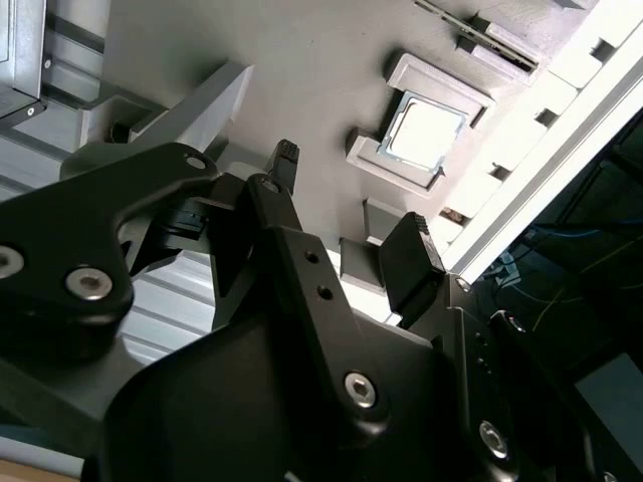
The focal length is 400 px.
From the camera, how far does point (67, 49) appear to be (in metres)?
0.22

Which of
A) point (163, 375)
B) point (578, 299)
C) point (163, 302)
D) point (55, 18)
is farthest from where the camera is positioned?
point (578, 299)

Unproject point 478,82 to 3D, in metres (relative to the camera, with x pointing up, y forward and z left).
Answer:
(0.084, 0.211, -0.085)

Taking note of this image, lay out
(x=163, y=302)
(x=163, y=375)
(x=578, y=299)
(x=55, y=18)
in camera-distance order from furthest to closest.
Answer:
(x=578, y=299), (x=163, y=302), (x=55, y=18), (x=163, y=375)

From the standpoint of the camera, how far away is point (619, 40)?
0.671 feet

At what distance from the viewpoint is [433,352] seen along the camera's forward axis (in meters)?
0.10

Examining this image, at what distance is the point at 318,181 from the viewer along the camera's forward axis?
249 mm

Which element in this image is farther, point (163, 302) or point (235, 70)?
point (163, 302)

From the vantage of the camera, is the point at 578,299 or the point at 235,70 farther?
the point at 578,299

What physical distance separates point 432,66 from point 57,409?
0.671ft

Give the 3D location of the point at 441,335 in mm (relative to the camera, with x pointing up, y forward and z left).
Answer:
(-25, 101, -31)

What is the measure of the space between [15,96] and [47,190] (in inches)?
7.58

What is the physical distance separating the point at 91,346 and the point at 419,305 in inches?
3.70

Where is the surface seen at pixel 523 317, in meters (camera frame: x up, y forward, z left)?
(-0.286, 1.432, -0.738)

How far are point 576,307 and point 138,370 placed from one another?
1.61m

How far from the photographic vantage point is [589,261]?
125.2cm

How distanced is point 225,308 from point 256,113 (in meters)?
0.15

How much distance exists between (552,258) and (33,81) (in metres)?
1.37

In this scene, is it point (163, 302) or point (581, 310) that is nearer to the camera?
point (163, 302)

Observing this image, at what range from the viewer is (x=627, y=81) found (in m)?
0.21

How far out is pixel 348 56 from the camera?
0.21 metres

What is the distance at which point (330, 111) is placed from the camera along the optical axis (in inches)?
8.82

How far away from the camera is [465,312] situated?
0.10m
